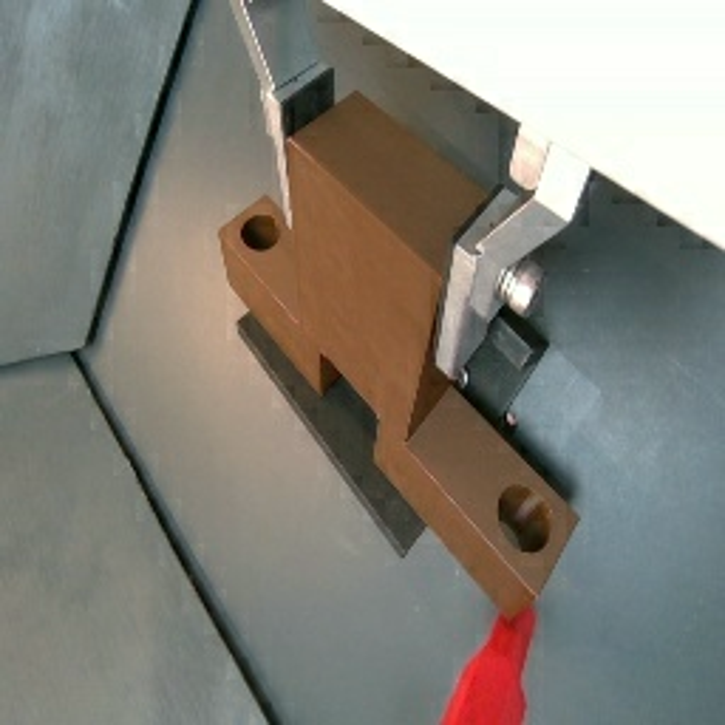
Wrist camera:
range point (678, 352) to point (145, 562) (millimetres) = 319
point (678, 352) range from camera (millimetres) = 167
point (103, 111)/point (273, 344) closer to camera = point (273, 344)
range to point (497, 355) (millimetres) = 194
